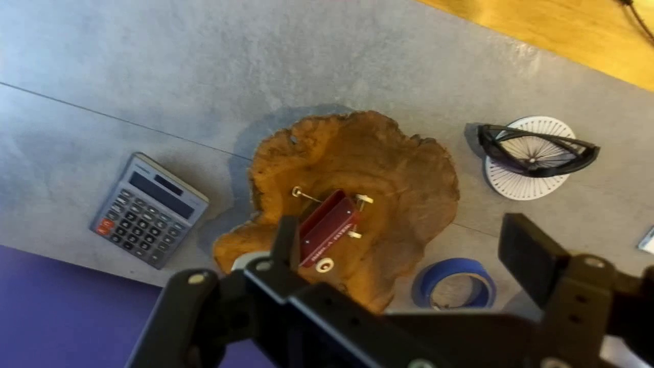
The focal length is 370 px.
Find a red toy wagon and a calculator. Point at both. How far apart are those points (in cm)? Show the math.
Red toy wagon: at (327, 230), depth ≈ 43.3 cm
Calculator: at (150, 209), depth ≈ 45.9 cm
Gap in the image plane ≈ 21.7 cm
Depth gap = 45.9 - 43.3 = 2.6 cm
Distance = √(gap in the image plane² + depth gap²) = √(21.7² + 2.6²) = 21.9 cm
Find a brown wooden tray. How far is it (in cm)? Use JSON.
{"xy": [409, 178], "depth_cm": 43.7}
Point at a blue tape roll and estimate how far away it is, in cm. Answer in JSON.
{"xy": [457, 265], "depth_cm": 50.1}
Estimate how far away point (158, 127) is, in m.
0.437
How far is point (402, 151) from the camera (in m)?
0.415
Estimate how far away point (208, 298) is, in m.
0.102
